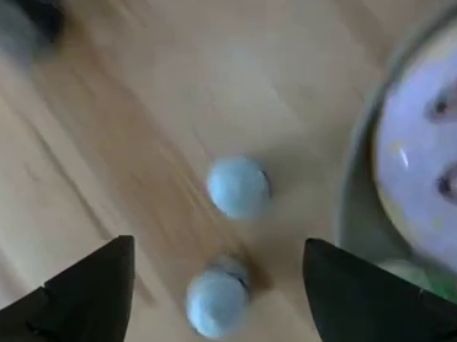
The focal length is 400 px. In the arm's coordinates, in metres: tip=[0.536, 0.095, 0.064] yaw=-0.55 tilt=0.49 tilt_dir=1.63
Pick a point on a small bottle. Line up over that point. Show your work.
Small bottle: at (218, 294)
Going straight down, the gripper lands at: (254, 243)
Offset right in the picture ~ -0.005 m
Offset up in the picture ~ -0.013 m
Picture right, in the arm's axes = (cos(yaw), sin(yaw)) = (cos(-0.55), sin(-0.55)) = (0.853, -0.523)
Picture up, in the arm's axes = (-sin(yaw), cos(yaw)) = (0.523, 0.853)
Move = offset right * picture right + offset up * picture up = -0.005 * (0.853, -0.523) + (-0.013) * (0.523, 0.853) = (-0.011, -0.008) m
Goal = tip + move = (0.536, 0.095) + (-0.011, -0.008) = (0.525, 0.087) m
Distance to move = sqrt((-0.011)**2 + (-0.008)**2) = 0.014 m
Already lined up (within 0.02 m)? 0.014 < 0.02, so yes
